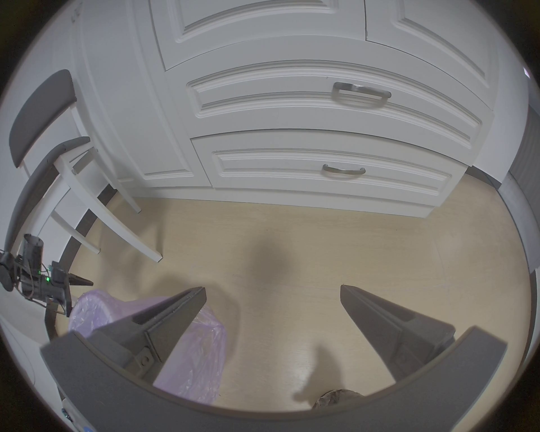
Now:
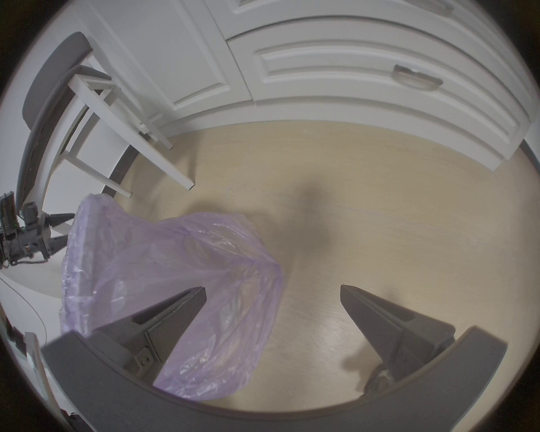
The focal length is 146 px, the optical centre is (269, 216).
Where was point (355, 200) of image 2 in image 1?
[290, 277]
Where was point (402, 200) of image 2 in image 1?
[327, 272]
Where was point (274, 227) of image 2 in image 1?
[230, 301]
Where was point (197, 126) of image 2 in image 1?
[164, 195]
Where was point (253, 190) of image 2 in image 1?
[212, 270]
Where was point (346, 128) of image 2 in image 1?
[287, 211]
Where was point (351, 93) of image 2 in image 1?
[289, 187]
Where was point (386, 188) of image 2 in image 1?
[314, 264]
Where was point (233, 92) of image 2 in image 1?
[196, 178]
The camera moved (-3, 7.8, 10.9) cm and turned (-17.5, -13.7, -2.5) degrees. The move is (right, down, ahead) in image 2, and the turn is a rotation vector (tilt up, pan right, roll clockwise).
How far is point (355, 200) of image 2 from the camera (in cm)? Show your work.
Same point in image 1: (290, 277)
Lens distortion: too large to triangulate
Estimated depth ~ 25.1 cm
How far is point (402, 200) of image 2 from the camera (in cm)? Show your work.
Same point in image 1: (327, 272)
Lens distortion: too large to triangulate
Estimated depth ~ 22.0 cm
